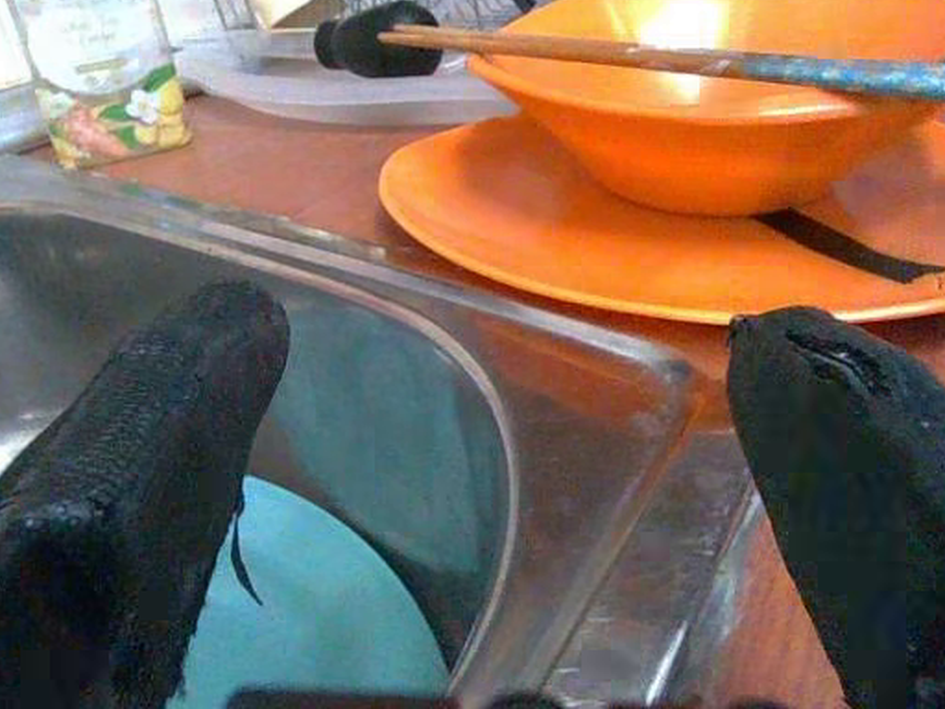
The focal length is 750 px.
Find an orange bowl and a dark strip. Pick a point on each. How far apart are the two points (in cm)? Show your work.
Orange bowl: pixel (718, 146), depth ≈ 21.2 cm
Dark strip: pixel (792, 224), depth ≈ 25.3 cm
Difference across the image ≈ 4.5 cm
Depth difference = 25.3 - 21.2 = 4.1 cm
Straight-line distance = √(difference across the image² + depth difference²) = √(4.5² + 4.1²) = 6.1 cm
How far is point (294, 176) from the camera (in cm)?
36.9
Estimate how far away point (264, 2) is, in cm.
51.5
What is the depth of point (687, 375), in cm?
19.5
